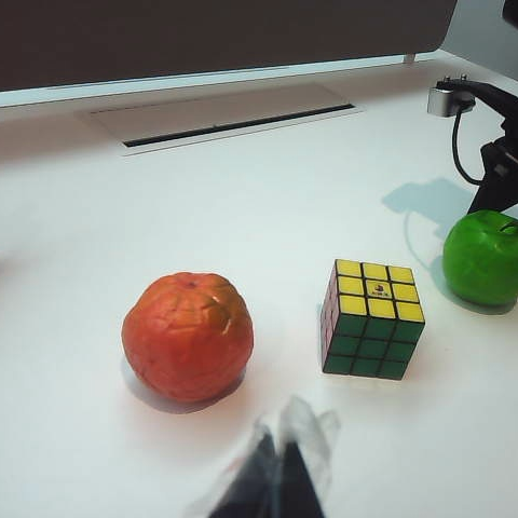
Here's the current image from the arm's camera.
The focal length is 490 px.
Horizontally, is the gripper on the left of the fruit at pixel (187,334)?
no
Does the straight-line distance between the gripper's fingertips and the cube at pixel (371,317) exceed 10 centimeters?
yes
